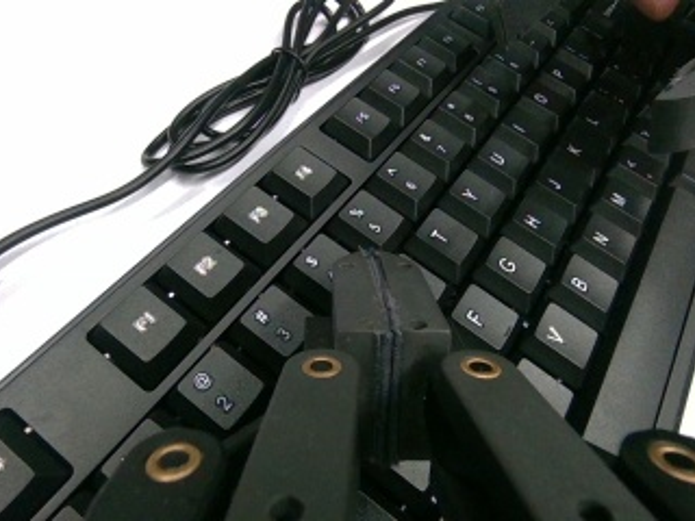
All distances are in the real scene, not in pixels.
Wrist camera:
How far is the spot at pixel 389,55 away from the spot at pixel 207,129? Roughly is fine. 0.07 meters
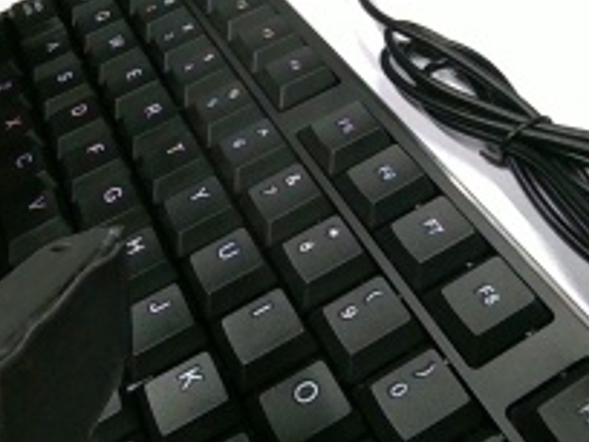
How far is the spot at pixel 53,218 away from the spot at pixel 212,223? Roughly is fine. 0.04 meters
